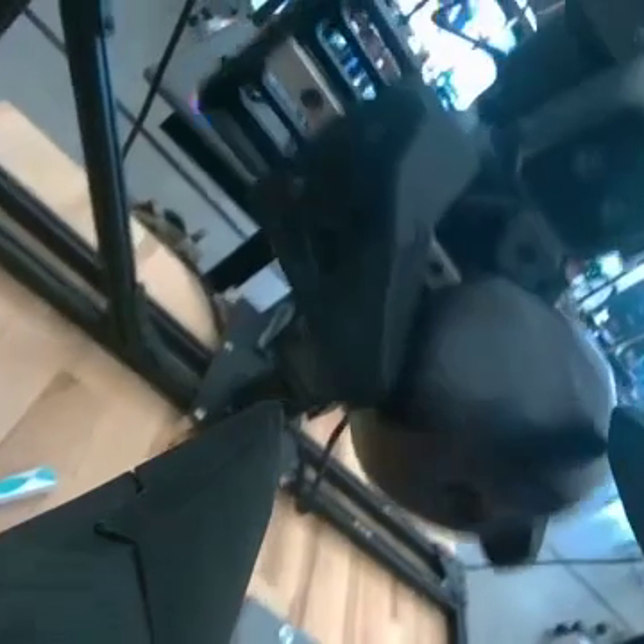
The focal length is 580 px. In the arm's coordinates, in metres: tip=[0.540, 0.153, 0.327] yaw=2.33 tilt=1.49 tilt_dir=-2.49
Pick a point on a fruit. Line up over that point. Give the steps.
Fruit: pixel (498, 421)
Where the gripper would land: left of the picture
Gap right in the picture ≈ 0.009 m
Gap up in the picture ≈ 0.007 m
Picture right, in the arm's axes = (cos(yaw), sin(yaw)) = (cos(2.33), sin(2.33)) = (-0.688, 0.725)
Picture up, in the arm's axes = (-sin(yaw), cos(yaw)) = (-0.725, -0.688)
Move = gap right × picture right + gap up × picture up = 0.009 × (-0.688, 0.725) + 0.007 × (-0.725, -0.688) = (-0.011, 0.002) m
Goal = tip + move = (0.540, 0.153) + (-0.011, 0.002) = (0.529, 0.155) m
Distance to move = √((-0.011)² + 0.002²) = 0.011 m
Lined up to begin with (within 0.02 m)? 0.011 < 0.02, so yes
